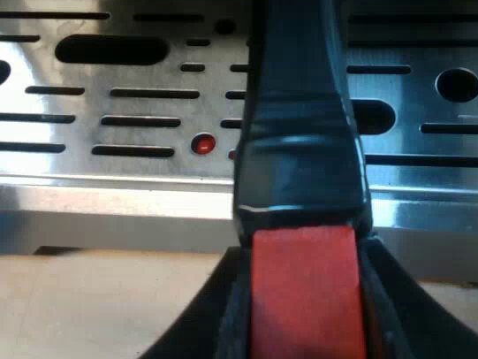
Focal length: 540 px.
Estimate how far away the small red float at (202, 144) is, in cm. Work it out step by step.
Actual size ~ 1.1 cm
Opposite edges: (192, 144), (216, 144)
Apparent size = 216 - 192 = 24 px
Depth = focal length * actual size / apparent size = 540 * 1.1 / 24 = 24.8 cm
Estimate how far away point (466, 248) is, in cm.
21.8
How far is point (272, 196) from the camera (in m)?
0.100
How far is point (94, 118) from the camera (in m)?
0.248
